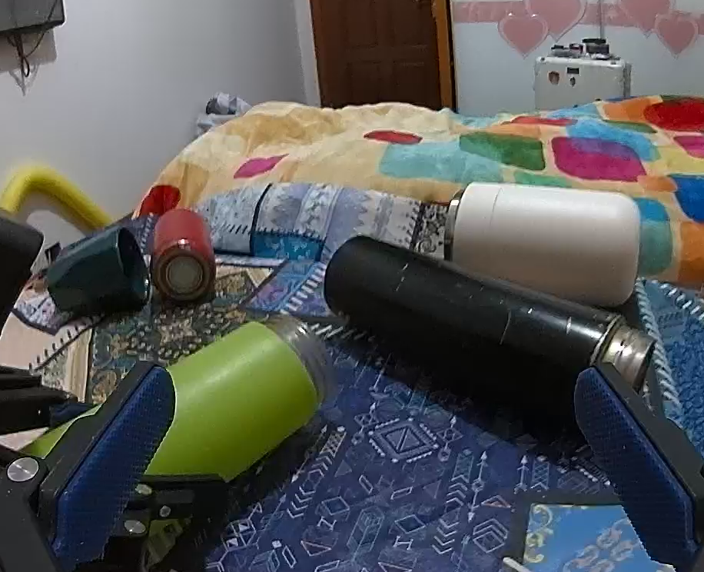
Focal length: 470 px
Question: farther from camera: the spot at pixel x=396, y=80 or the spot at pixel x=359, y=170?
Answer: spot at pixel x=396, y=80

Question: Say whether the spot at pixel x=416, y=69 is located less than 130cm from the camera that shot this.
Answer: no

Question: Distance between the spot at pixel x=53, y=208 and the spot at pixel x=359, y=170 please
In centimetres, please. Number only.
Answer: 113

Question: Can you tell how far the spot at pixel x=413, y=62 is from the camera? In centimetres, please. Number only.
Answer: 256

Question: Along the viewing direction, how far away is the spot at pixel x=53, y=208? In centimetres, please. Number only.
Answer: 127

